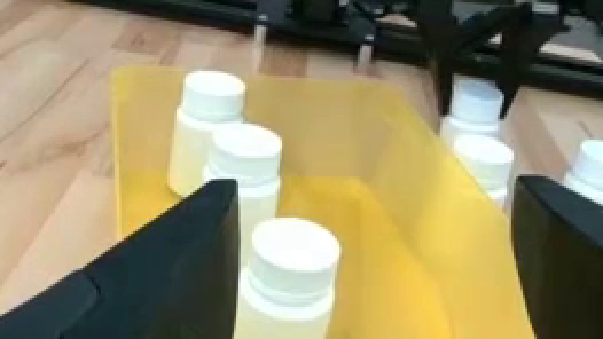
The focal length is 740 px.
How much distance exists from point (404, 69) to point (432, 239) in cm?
34.0

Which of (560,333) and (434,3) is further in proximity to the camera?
(434,3)

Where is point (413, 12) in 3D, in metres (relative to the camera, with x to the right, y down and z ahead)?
(0.073, -0.103, 0.475)

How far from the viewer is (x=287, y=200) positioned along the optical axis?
47.3 cm

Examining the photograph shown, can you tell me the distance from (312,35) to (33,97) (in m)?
0.295

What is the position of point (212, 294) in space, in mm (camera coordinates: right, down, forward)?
(-10, 14, 89)

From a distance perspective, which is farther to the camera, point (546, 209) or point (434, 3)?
point (434, 3)

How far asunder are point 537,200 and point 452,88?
0.430 meters

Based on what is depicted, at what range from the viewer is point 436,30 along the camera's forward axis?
480mm

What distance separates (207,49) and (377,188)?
270mm

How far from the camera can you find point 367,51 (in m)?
0.728

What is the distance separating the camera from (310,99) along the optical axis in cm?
47.3

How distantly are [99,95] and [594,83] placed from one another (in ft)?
1.638

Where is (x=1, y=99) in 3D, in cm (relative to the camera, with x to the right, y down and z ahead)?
(-21.0, -5.0, 52.1)

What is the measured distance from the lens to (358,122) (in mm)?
488

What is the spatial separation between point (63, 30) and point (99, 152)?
0.221 m

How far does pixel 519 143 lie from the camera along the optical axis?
0.620 meters

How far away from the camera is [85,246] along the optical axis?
1.290 feet

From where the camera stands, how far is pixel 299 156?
0.493 meters

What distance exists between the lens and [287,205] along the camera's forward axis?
1.534ft
